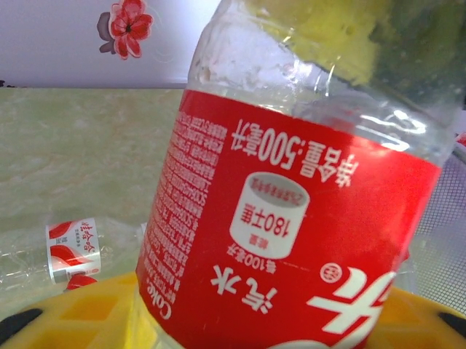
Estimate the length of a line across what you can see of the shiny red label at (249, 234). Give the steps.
True size ≈ 5.4 cm
Endpoints: (153, 207), (393, 276)
Size in the image = √((393 - 153)² + (276 - 207)²) = 250 px
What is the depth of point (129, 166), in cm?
45.7
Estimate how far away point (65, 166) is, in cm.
41.7
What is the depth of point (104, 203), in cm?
40.7
